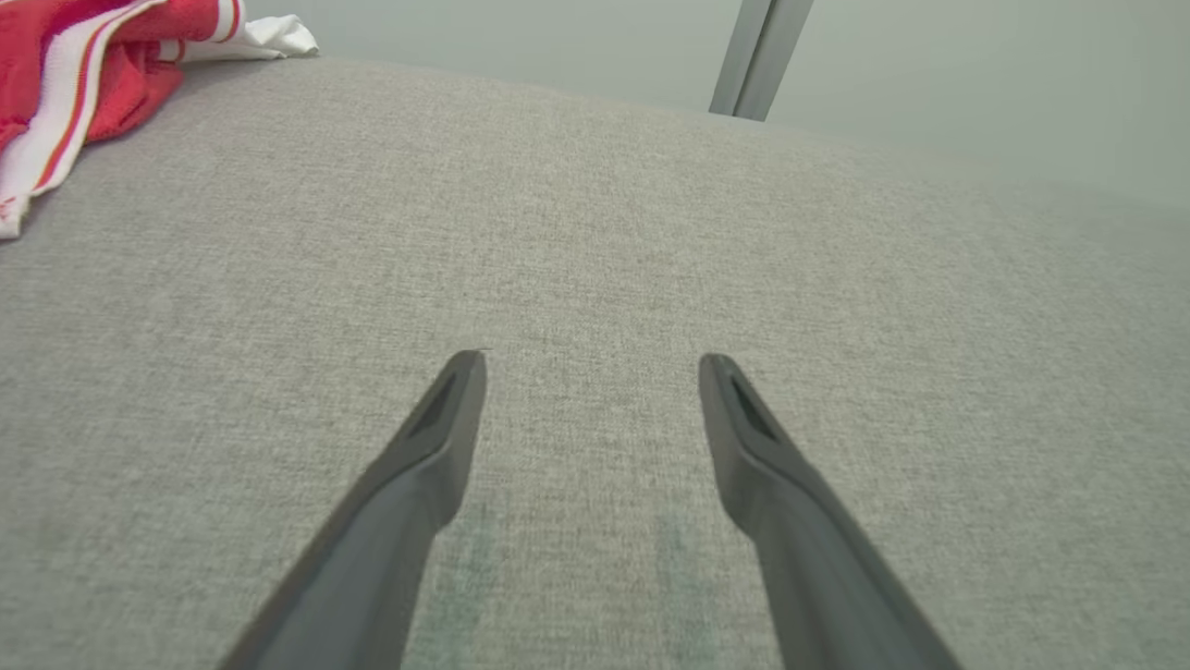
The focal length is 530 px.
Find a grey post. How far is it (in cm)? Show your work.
Location: (767, 37)
Endpoints: (733, 28), (795, 47)
Size in the image = sqrt((795 - 733)**2 + (47 - 28)**2) = 65 px
Actual size ~ 7.7 cm
Distance = focal length * actual size / size in the image = 530 * 7.7 / 65 = 62.8 cm
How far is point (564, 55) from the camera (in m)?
0.612
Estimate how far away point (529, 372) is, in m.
0.162
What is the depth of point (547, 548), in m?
0.128
